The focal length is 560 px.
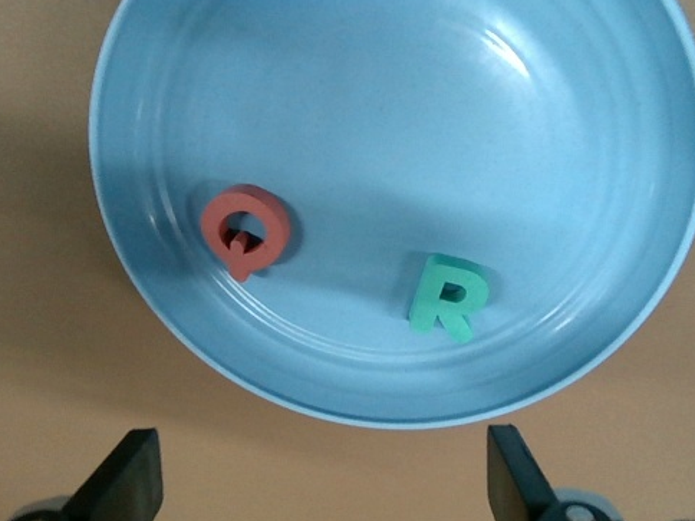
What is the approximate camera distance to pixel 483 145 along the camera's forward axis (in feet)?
0.62

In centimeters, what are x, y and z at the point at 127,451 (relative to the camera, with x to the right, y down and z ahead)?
(-5.3, 4.6, 13.7)

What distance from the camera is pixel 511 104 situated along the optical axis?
0.18m

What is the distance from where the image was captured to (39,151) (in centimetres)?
21.4

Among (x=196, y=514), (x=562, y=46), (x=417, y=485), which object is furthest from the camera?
(x=196, y=514)

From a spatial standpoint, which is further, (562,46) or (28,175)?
(28,175)

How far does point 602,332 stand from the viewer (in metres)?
0.20

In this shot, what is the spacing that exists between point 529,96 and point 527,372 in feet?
0.34

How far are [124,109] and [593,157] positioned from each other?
157mm

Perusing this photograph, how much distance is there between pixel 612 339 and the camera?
19.4 cm

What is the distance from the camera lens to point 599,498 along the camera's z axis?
26.0 cm

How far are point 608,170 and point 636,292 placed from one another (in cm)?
4.3

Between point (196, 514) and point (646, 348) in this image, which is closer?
point (646, 348)

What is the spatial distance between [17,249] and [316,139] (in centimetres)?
14.1

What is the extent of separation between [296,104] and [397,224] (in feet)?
0.19

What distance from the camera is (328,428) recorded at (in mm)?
266

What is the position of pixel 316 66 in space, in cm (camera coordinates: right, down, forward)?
(-1.0, -6.5, 18.2)

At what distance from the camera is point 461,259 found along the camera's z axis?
20.9 centimetres

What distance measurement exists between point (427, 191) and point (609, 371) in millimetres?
111

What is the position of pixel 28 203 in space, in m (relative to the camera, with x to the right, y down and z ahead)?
(-0.129, -0.023, 0.226)

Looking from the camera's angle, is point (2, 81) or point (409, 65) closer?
point (409, 65)

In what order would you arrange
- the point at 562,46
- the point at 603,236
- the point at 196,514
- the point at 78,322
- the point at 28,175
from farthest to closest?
the point at 196,514
the point at 78,322
the point at 28,175
the point at 603,236
the point at 562,46

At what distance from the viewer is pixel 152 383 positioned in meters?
0.27
